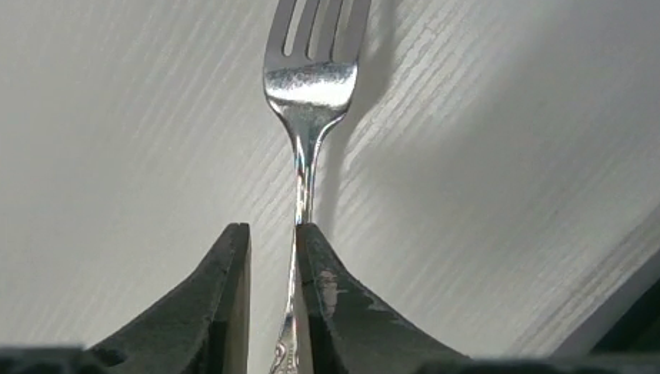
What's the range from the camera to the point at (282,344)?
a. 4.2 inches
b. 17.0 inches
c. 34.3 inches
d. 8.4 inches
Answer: d. 8.4 inches
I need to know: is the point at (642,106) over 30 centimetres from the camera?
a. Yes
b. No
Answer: b. No
